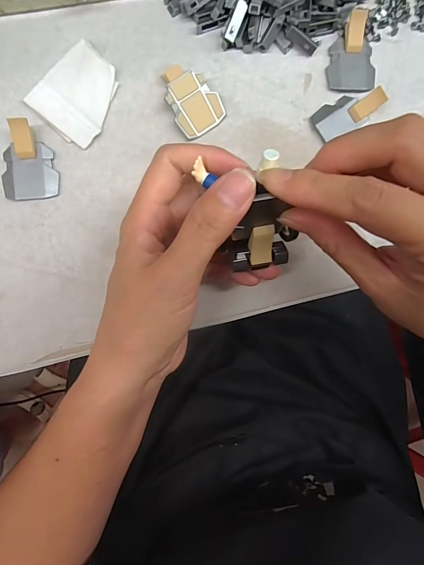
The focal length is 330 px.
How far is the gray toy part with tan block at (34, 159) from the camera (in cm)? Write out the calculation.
Edge pixels: (25, 117), (25, 201)
Physical size ≈ 5.4 cm
Size in pixels = 201 − 117 = 84 px
Depth = focal length × physical size ÷ size in pixels = 330 × 5.4 ÷ 84 = 21.2 cm
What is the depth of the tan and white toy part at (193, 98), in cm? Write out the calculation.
Edge pixels: (172, 66), (209, 131)
Physical size ≈ 5.1 cm
Size in pixels = √((209 − 172)² + (131 − 66)²) = 75 px
Depth = focal length × physical size ÷ size in pixels = 330 × 5.1 ÷ 75 = 22.4 cm
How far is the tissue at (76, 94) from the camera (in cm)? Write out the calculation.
Edge pixels: (109, 63), (52, 127)
Physical size ≈ 5.7 cm
Size in pixels = √((109 − 52)² + (127 − 63)²) = 86 px
Depth = focal length × physical size ÷ size in pixels = 330 × 5.7 ÷ 86 = 21.9 cm
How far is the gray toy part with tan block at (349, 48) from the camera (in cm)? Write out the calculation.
Edge pixels: (353, 9), (362, 93)
Physical size ≈ 5.8 cm
Size in pixels = √((362 − 353)² + (93 − 9)²) = 84 px
Depth = focal length × physical size ÷ size in pixels = 330 × 5.8 ÷ 84 = 22.8 cm
